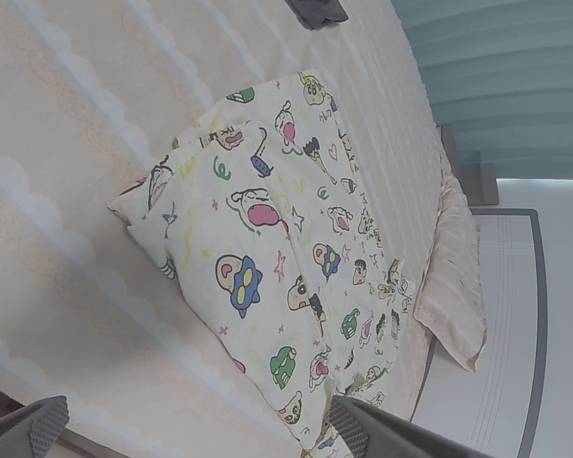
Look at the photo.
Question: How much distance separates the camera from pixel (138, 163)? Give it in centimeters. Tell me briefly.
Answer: From where the picture was taken, pixel (138, 163) is about 16.2 cm away.

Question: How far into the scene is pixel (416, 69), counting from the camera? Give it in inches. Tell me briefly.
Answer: Pixel (416, 69) is at a depth of 40.7 in.

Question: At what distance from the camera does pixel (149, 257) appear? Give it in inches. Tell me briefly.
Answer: Seen from the camera, pixel (149, 257) lies at a depth of 6.5 in.

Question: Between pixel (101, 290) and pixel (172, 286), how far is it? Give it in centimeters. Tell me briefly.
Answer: Between pixel (172, 286) and pixel (101, 290), the distance is 5.0 cm.

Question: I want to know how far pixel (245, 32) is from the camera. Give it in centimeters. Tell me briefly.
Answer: The estimated depth of pixel (245, 32) from the camera is 25.6 cm.

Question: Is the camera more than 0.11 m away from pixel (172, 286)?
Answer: yes

